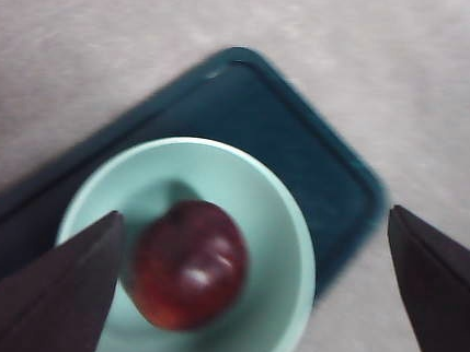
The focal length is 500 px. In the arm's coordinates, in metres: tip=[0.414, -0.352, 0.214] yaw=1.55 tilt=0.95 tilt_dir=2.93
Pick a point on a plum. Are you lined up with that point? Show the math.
Plum: at (191, 265)
Where the gripper would land, going straight down: (180, 324)
Gap right in the image: about 0.001 m
Gap up in the image: about 0.025 m
Image right, in the arm's axes = (cos(yaw), sin(yaw)) = (cos(1.55), sin(1.55)) = (0.021, 1.000)
Image up, in the arm's axes = (-sin(yaw), cos(yaw)) = (-1.000, 0.021)
Move = gap right * image right + gap up * image up = 0.001 * (0.021, 1.000) + 0.025 * (-1.000, 0.021) = (-0.025, 0.002) m
New position = tip + move = (0.414, -0.352) + (-0.025, 0.002) = (0.389, -0.350) m
Length of the move = sqrt((-0.025)^2 + 0.002^2) = 0.025 m
Lined up (within 0.02 m)? 0.025 >= 0.02, so no
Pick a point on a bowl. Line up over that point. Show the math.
Bowl: at (276, 211)
Where the gripper would land, going straight down: (180, 324)
Gap right in the image: about 0.047 m
Gap up in the image: about 0.056 m
Image right, in the arm's axes = (cos(yaw), sin(yaw)) = (cos(1.55), sin(1.55)) = (0.021, 1.000)
Image up, in the arm's axes = (-sin(yaw), cos(yaw)) = (-1.000, 0.021)
Move = gap right * image right + gap up * image up = 0.047 * (0.021, 1.000) + 0.056 * (-1.000, 0.021) = (-0.055, 0.048) m
New position = tip + move = (0.414, -0.352) + (-0.055, 0.048) = (0.359, -0.304) m
Length of the move = sqrt((-0.055)^2 + 0.048^2) = 0.073 m
Lined up already (within 0.02 m)? 0.073 >= 0.02, so no
